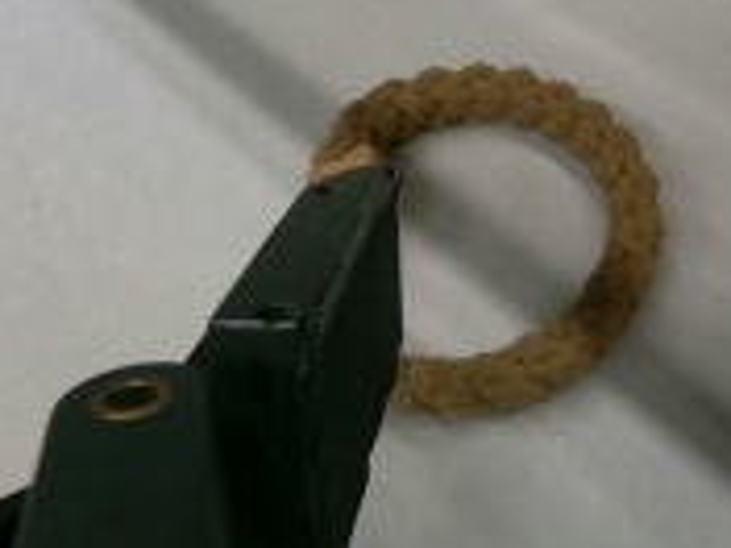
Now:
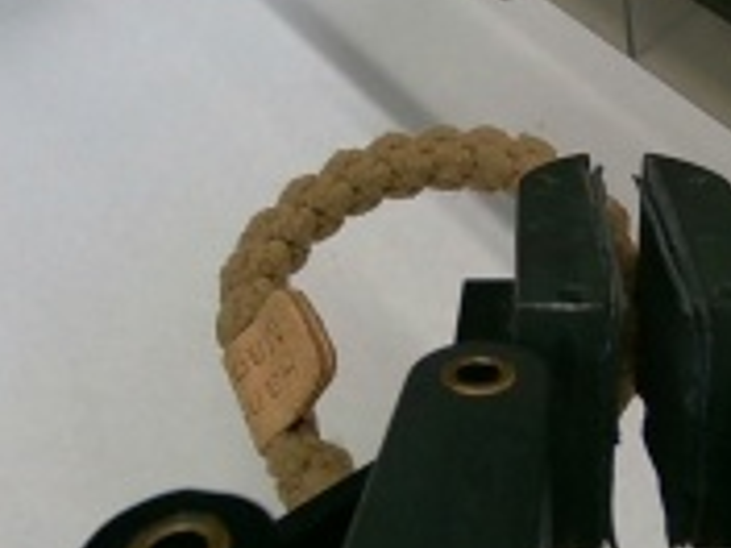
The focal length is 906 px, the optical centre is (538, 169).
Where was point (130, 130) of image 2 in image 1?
out of view
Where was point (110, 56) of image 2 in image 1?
out of view
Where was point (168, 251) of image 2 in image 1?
out of view
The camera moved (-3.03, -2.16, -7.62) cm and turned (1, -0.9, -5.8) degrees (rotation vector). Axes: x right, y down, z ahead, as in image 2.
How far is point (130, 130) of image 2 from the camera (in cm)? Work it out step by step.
Match in image 1: out of view, so can't triangulate
Estimated depth: about 26.0 cm
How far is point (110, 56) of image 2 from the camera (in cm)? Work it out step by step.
Match in image 1: out of view, so can't triangulate
Estimated depth: about 27.8 cm
